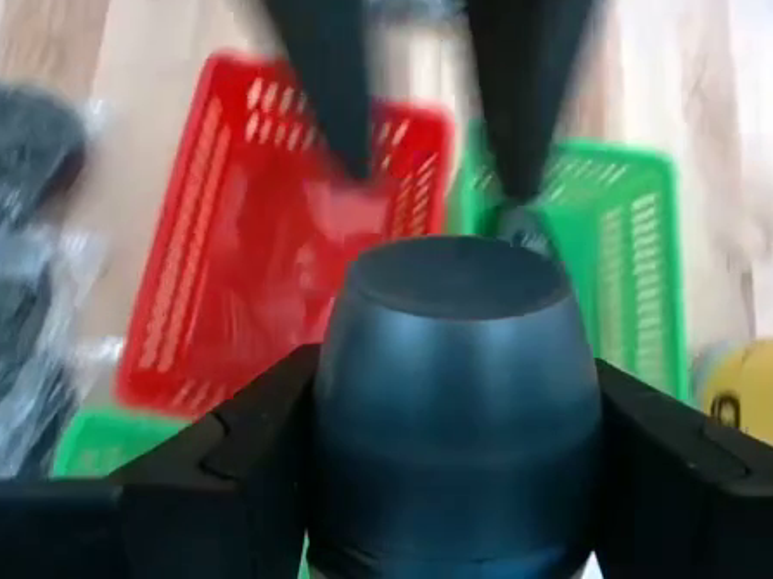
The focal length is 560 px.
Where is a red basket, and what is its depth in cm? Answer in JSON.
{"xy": [268, 223], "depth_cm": 28.7}
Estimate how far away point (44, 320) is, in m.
0.250
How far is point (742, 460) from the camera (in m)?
0.063
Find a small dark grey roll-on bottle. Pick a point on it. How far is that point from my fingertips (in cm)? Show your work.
Where the fingertips would meet: at (440, 365), depth ≈ 10.9 cm
Small dark grey roll-on bottle: at (457, 420), depth ≈ 6.9 cm
Forward = object depth − fingertip depth = 6.9 − 10.9 = -4.0 cm
Right of the fingertips ≈ -0.2 cm
Down from the fingertips ≈ 0.0 cm
Straight-line distance = √(forward² + right² + down²) = √((-4.0)² + (-0.2)² + 0.0²) = 4.0 cm
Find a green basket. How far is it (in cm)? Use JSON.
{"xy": [611, 187], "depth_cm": 30.1}
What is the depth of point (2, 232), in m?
0.248
